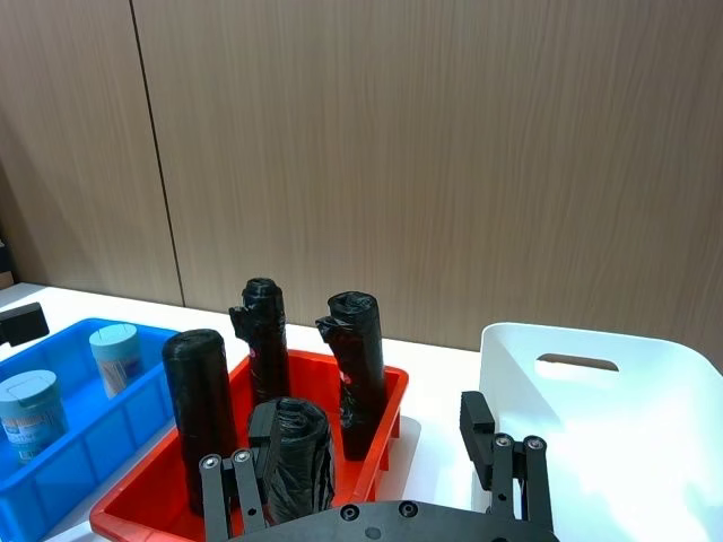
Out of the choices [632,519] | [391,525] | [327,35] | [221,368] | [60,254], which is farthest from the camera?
[60,254]

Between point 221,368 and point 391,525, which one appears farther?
point 221,368

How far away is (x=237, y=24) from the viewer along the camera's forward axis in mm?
569

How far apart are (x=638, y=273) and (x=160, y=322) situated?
2.254 ft

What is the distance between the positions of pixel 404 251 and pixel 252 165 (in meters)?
0.249

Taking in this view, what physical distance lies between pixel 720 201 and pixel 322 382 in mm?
474

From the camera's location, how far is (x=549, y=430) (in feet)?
1.534

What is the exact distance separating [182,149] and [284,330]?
0.368 metres

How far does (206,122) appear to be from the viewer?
0.632m

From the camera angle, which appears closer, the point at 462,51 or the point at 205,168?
the point at 462,51

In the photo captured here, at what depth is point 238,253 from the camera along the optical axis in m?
0.694

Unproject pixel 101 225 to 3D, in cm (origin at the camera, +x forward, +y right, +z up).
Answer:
(75.9, -44.3, 8.0)

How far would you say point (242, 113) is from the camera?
0.610m

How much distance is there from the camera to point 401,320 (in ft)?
2.129

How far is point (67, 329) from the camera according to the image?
0.544 metres

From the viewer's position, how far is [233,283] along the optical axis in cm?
71.9

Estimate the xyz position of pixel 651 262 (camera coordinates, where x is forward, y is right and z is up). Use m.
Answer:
(0.519, 0.344, 0.011)

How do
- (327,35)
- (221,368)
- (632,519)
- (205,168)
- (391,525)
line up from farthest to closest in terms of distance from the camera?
(205,168) > (327,35) > (632,519) > (221,368) > (391,525)

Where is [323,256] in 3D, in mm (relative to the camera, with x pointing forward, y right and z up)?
(651, -52, 21)

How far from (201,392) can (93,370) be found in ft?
1.099

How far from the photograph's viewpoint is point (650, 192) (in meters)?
0.494

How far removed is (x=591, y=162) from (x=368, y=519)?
1.674 ft

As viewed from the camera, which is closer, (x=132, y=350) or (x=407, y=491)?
(x=407, y=491)
